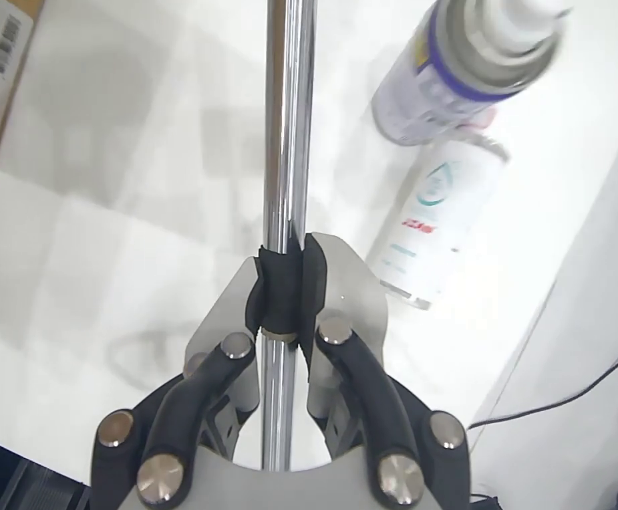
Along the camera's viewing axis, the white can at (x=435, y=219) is 6.9 in out.
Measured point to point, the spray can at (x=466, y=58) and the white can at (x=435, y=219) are 3.4 in apart.
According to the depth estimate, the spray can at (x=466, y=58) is 4.1 in from the camera.
